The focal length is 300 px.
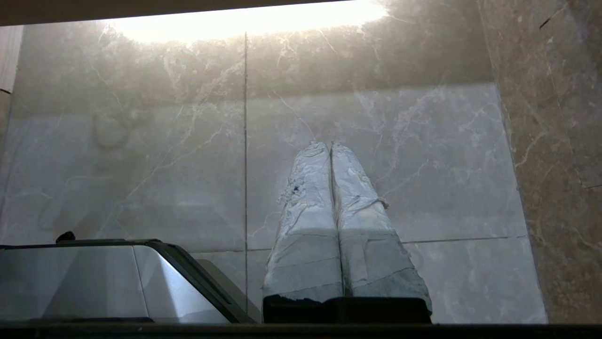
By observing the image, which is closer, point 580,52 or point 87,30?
point 580,52

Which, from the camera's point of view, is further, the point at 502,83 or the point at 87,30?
the point at 87,30

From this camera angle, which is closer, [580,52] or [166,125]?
[580,52]

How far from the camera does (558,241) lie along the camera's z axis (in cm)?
55.9

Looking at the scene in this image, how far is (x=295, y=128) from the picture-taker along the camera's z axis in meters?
0.683

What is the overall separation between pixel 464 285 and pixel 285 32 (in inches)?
26.97

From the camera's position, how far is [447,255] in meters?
0.609

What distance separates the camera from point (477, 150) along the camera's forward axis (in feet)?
2.130

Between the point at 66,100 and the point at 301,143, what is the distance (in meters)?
0.579

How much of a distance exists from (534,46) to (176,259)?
0.718 m

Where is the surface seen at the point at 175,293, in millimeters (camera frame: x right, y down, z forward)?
(-160, 154, 380)

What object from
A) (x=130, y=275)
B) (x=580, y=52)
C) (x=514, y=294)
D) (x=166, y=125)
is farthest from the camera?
(x=166, y=125)

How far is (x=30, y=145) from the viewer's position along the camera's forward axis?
704 millimetres

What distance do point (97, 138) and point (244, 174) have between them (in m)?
0.359

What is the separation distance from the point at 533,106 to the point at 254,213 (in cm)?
59.2

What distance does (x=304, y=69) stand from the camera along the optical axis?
0.715m

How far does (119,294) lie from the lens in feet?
1.253

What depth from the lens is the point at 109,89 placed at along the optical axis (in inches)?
28.64

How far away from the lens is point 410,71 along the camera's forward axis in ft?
2.299

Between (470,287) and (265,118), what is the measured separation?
0.549 meters

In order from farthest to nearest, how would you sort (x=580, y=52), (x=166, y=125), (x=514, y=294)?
(x=166, y=125)
(x=514, y=294)
(x=580, y=52)

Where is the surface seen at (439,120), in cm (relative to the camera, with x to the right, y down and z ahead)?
(30.3, -11.0, 66.9)

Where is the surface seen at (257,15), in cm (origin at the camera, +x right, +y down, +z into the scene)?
(-11.2, -39.0, 76.1)
